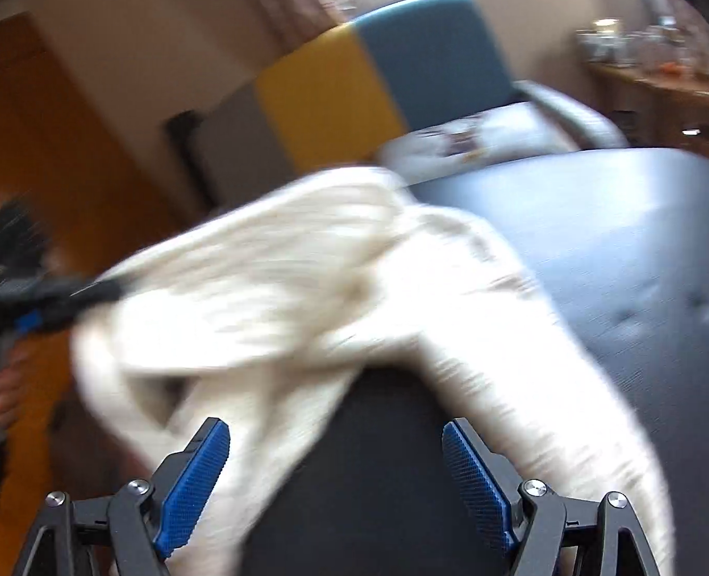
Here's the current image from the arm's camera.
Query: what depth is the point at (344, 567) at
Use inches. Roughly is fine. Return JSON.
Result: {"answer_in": 5}
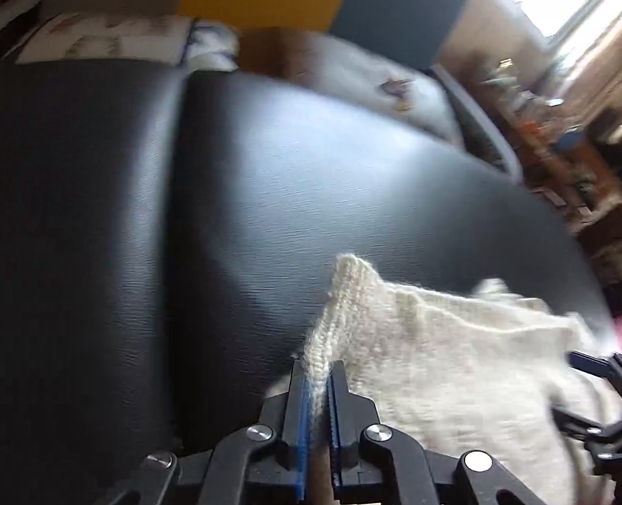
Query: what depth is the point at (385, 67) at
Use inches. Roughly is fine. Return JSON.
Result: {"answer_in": 27}
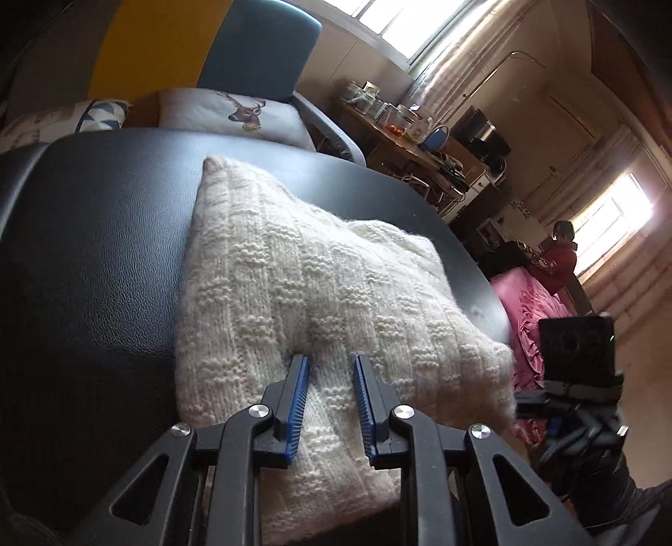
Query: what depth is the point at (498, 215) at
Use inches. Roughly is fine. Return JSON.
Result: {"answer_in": 90}
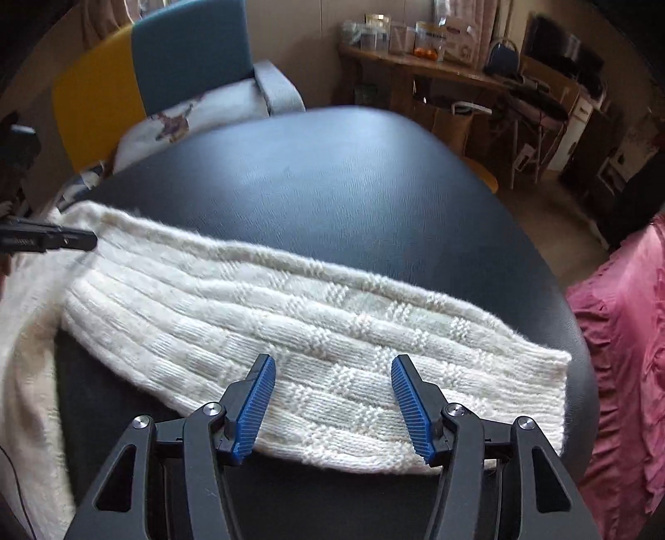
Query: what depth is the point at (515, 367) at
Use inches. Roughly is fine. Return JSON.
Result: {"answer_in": 5}
